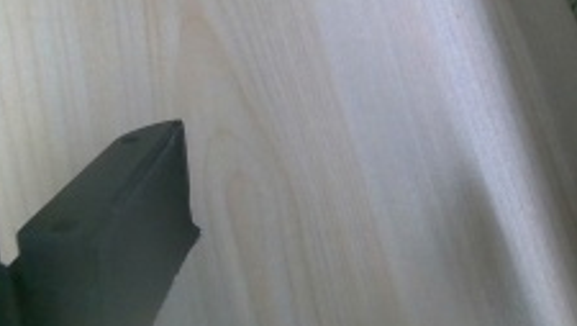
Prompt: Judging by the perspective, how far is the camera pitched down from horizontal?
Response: 79 degrees

